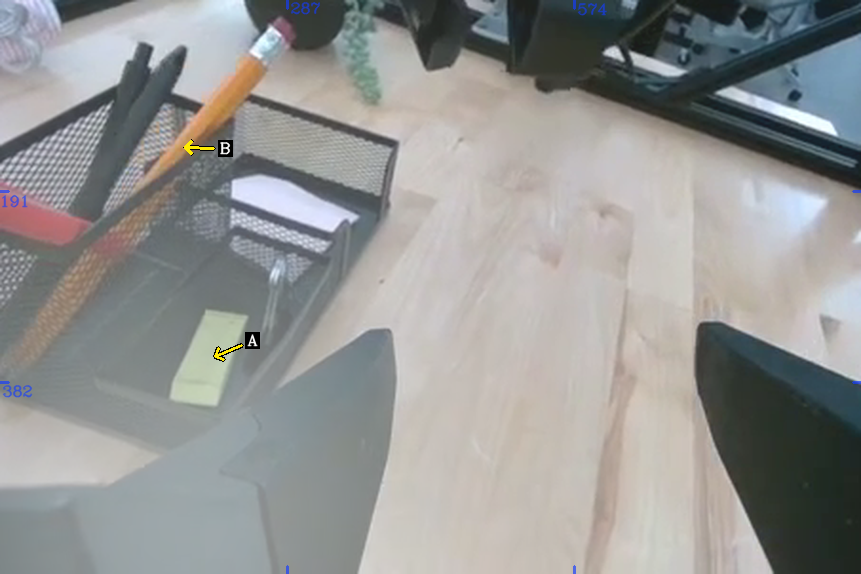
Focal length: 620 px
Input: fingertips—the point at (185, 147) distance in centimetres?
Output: 19.5
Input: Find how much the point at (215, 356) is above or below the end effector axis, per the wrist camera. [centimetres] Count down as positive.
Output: 8.9
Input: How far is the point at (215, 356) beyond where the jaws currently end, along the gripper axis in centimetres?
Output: 14.5
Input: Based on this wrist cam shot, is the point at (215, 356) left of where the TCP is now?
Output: Yes
